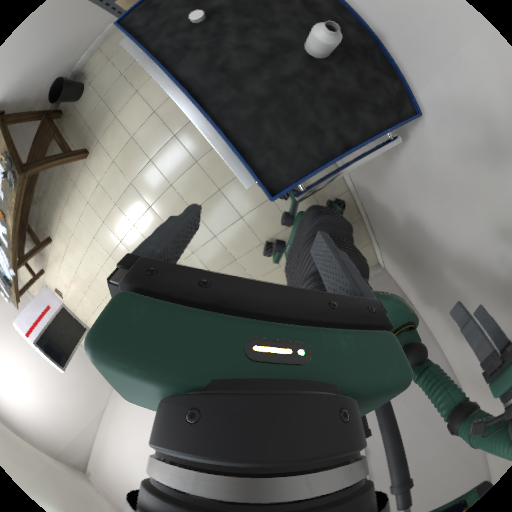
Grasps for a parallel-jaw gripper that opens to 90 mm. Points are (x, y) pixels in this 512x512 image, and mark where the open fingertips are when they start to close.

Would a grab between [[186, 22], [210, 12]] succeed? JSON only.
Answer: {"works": true}

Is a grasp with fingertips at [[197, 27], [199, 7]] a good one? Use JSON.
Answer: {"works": true}

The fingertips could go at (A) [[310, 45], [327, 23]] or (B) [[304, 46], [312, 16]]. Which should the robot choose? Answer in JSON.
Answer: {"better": "A", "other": "slips"}

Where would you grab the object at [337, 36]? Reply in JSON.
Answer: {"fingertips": [[303, 26], [346, 47]]}

